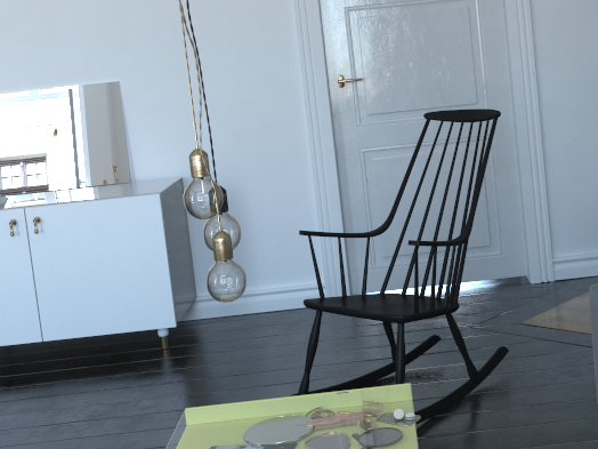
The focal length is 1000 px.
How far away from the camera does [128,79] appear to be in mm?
5068

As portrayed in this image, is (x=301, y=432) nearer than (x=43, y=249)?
No

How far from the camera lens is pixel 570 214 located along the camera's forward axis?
504 centimetres

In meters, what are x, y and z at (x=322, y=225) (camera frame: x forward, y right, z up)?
(5.11, 0.12, 0.00)

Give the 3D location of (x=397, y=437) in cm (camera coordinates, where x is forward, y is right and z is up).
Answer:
(1013, 99, -209)

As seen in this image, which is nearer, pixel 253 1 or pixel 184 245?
pixel 253 1

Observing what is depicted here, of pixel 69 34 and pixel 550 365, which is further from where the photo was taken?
pixel 69 34

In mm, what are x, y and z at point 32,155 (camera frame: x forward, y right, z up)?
(5134, -1307, 347)

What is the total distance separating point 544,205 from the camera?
5.01 m

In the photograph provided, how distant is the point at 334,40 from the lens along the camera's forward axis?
5.01 metres

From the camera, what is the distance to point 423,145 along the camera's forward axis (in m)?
5.08

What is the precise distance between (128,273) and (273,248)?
2.68 ft

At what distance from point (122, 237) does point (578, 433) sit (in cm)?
228

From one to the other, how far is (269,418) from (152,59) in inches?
194

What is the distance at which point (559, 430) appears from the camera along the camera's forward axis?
3.26 metres

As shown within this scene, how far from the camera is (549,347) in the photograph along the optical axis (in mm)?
4074

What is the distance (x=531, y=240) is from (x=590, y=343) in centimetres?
107

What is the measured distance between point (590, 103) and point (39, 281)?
2.77 meters

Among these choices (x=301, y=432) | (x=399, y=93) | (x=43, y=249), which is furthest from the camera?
(x=301, y=432)

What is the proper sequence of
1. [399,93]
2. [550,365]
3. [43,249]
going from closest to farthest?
1. [550,365]
2. [43,249]
3. [399,93]

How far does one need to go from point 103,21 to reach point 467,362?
8.39 ft

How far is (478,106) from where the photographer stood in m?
5.03

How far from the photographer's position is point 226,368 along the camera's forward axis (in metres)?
4.39
